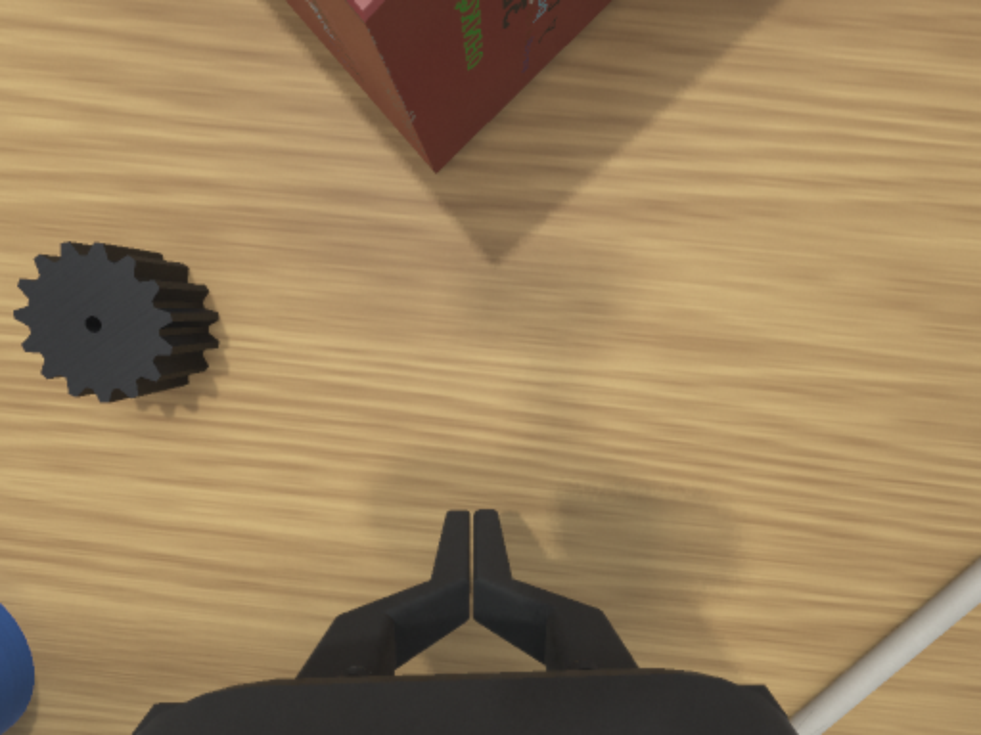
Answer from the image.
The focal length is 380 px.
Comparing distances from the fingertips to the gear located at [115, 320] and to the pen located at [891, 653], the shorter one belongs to the gear.
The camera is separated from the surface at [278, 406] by 143 mm.
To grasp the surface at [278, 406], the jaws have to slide left.
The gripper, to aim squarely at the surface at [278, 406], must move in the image up.
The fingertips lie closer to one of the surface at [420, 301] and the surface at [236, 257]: the surface at [420, 301].
